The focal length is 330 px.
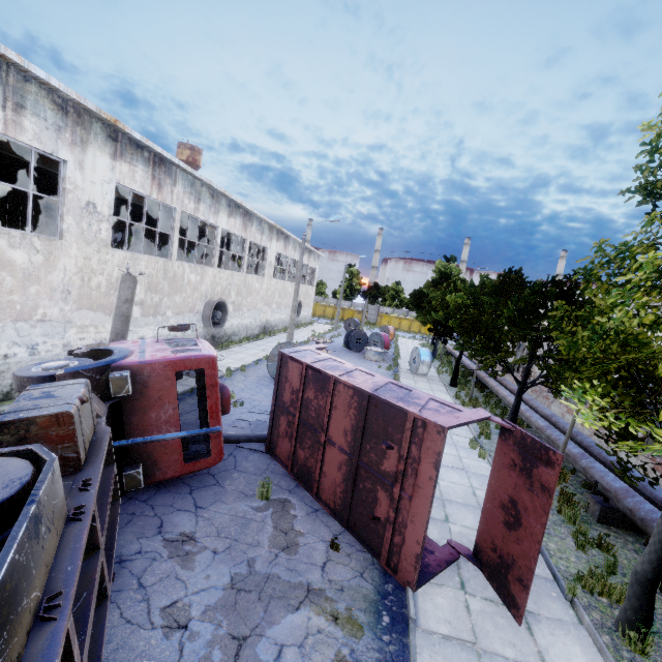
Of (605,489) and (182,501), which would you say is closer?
(182,501)

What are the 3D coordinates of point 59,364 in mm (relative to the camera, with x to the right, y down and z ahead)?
(-5483, 679, 6684)

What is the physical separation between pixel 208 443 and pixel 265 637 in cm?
508

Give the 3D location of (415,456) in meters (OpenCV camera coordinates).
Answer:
(1.51, 2.24, 5.91)

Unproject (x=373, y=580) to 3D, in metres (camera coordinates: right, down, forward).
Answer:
(0.78, 4.55, 6.03)

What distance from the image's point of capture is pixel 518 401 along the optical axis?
40.6 feet

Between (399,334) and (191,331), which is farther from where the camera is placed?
(399,334)

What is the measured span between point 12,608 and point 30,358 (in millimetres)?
11936

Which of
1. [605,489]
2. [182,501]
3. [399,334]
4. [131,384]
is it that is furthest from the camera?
[399,334]

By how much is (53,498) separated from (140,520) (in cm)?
408

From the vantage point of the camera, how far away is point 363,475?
270 inches

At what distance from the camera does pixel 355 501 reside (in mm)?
7012

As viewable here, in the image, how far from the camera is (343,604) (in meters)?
5.48

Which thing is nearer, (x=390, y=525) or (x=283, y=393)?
(x=390, y=525)

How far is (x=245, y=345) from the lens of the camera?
82.9 ft

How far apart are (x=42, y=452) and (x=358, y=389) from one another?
16.6ft

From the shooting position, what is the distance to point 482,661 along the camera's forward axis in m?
4.92

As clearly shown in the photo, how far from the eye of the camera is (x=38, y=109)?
10.1 metres

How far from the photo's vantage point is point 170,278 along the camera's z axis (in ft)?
56.4

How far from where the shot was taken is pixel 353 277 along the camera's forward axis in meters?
70.9

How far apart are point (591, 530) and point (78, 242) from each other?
18.4m

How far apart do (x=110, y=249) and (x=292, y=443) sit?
11.1 m

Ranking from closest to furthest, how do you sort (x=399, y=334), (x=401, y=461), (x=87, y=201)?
1. (x=401, y=461)
2. (x=87, y=201)
3. (x=399, y=334)
